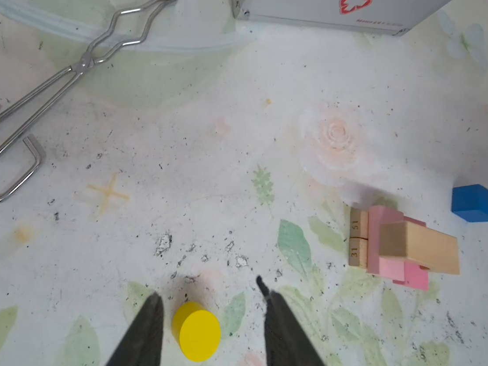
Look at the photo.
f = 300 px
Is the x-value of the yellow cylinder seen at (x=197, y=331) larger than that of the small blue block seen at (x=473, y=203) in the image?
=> No.
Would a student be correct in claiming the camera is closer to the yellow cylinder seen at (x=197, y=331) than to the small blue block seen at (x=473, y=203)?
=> Yes.
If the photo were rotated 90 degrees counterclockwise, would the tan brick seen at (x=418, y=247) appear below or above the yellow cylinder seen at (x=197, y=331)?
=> Above.
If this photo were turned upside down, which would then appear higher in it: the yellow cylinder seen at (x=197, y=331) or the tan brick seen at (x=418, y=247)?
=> The yellow cylinder.
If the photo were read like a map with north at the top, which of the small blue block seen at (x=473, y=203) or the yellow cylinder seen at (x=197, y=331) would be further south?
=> The yellow cylinder.
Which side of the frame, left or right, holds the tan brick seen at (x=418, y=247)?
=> Right.
